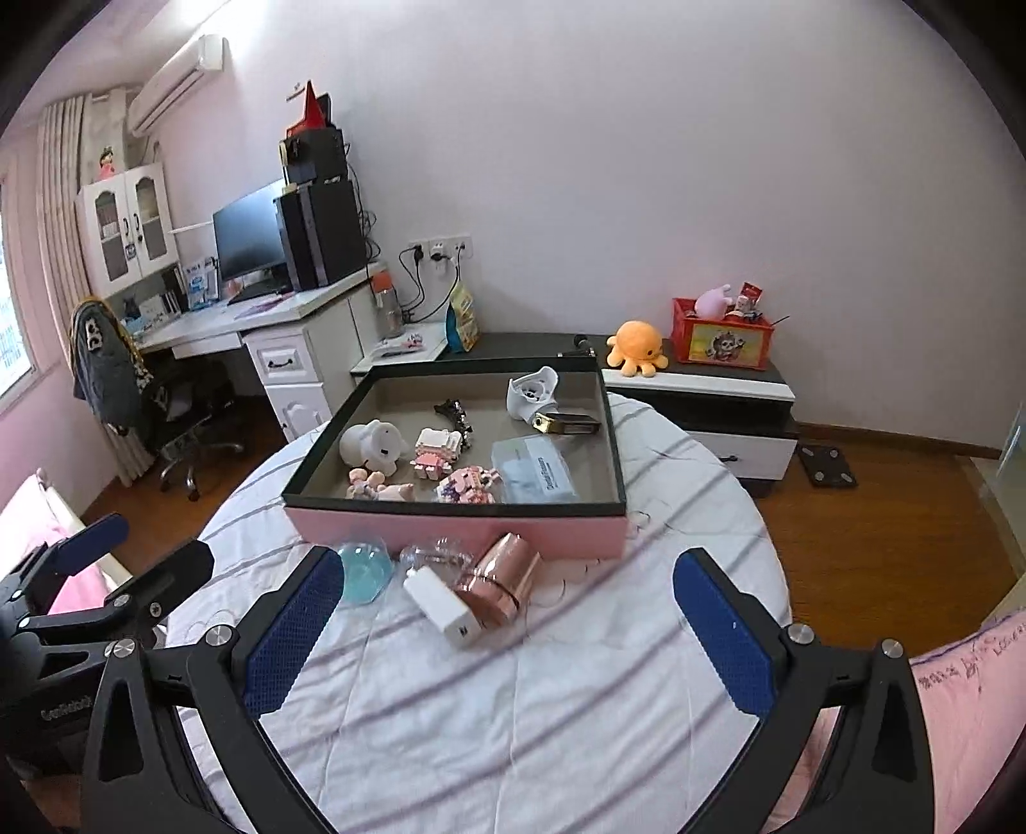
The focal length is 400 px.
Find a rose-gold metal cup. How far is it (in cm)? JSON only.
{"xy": [497, 583], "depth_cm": 24.1}
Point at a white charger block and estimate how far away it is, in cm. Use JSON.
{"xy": [440, 604], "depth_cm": 23.3}
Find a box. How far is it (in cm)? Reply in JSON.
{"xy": [589, 528], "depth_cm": 26.9}
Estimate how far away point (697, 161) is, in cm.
95.0
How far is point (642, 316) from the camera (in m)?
1.324
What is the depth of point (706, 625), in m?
0.083
